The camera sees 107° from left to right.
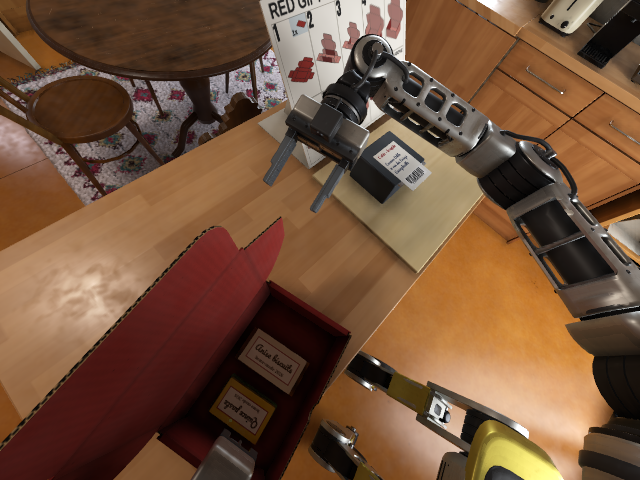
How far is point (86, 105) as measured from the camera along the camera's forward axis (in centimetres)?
108.3

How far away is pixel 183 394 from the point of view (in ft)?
1.04

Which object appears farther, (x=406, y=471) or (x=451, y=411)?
(x=451, y=411)

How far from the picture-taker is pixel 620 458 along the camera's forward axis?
0.22 m

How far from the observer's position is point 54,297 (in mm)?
409

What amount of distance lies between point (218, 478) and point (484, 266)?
5.942ft

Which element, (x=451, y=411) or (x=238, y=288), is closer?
(x=238, y=288)

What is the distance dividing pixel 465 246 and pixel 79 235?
1.87 m

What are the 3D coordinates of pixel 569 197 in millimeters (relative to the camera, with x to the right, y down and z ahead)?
(338, -58, 323)

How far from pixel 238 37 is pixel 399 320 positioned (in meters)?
1.55

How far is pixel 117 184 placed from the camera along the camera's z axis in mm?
1428

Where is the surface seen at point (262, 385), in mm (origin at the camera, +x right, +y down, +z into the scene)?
(-97, 245, 401)

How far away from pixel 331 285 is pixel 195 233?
29.8cm

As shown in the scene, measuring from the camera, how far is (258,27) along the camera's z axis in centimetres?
100.9

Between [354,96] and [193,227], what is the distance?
39.0 centimetres

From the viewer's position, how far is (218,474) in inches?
8.73

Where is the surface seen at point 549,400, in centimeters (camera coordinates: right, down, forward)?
(126.6, 88.5, 131.4)

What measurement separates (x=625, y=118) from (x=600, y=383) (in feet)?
4.34

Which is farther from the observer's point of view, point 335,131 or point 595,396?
point 595,396

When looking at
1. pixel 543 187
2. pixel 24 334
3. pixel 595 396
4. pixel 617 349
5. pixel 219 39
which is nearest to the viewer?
pixel 617 349

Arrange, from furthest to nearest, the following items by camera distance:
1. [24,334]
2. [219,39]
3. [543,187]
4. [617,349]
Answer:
1. [219,39]
2. [24,334]
3. [543,187]
4. [617,349]

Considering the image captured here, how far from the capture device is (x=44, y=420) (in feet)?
0.45

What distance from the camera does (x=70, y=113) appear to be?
1.05 m
